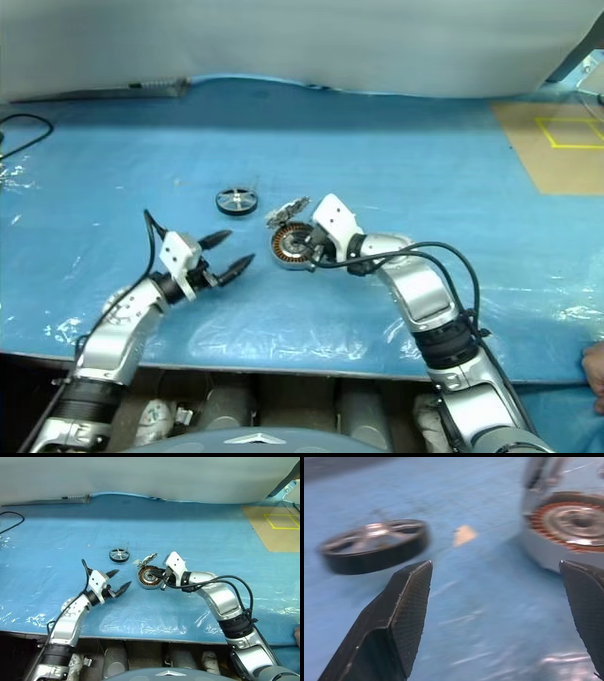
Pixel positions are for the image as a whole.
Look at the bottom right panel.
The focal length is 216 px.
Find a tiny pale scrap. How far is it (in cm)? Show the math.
Position in the image: (462, 534)
Opposite edges: (453, 539), (474, 529)
Apparent size = sqrt((474 - 453)^2 + (539 - 529)^2) = 23 px
True size ≈ 2.4 cm
Depth = focal length * true size / apparent size = 216 * 2.4 / 23 = 22.5 cm
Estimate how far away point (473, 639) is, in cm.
13.0
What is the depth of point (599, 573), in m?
0.078
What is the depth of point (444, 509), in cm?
25.1
